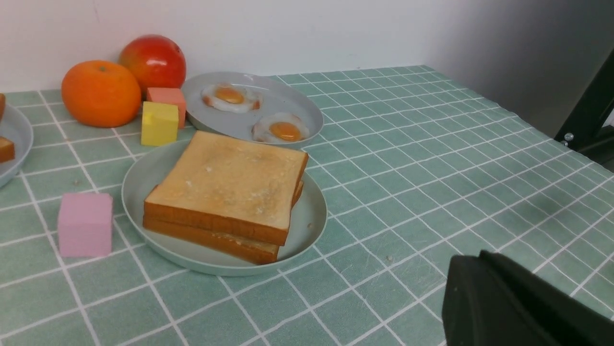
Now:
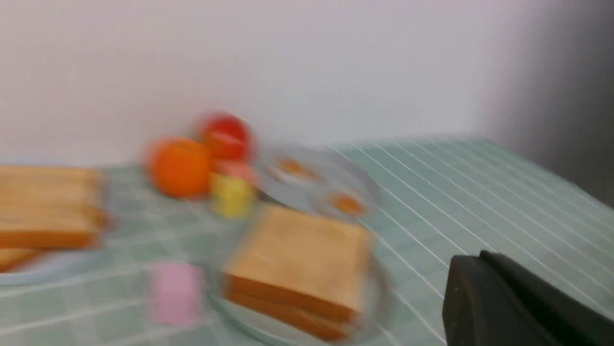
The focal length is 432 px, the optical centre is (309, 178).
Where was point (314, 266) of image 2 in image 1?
[245, 192]
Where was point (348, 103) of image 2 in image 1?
[289, 24]
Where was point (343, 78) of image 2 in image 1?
out of view
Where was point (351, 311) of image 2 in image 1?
[284, 234]
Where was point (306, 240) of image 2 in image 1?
[237, 166]
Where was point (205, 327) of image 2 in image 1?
[125, 258]
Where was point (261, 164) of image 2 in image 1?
[193, 90]
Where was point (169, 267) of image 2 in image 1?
[79, 196]
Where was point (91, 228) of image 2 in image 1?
out of view
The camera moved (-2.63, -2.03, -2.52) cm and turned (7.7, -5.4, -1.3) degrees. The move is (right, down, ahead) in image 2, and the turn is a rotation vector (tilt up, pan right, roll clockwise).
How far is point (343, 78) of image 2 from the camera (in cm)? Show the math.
Match in image 1: out of view, so can't triangulate
Depth ≈ 68.3 cm
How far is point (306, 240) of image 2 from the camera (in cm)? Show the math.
Match in image 1: (237, 166)
Lens distortion: small
Corrected for the turn = (237, 166) rotated by (-7.7, 5.4, 1.3) degrees = (278, 223)
Disparity in x = 278 − 306 = -28 px
Pixels from centre = 278 − 309 = -31 px
Depth = (focal length × move right − pixels from centre × move ahead) / disparity = (432 × (-2.63) − (-31) × (-2.52)) / (-28) = (-1136.16 − 78.12) / (-28) = -1214.28 / (-28) = 43.4 cm
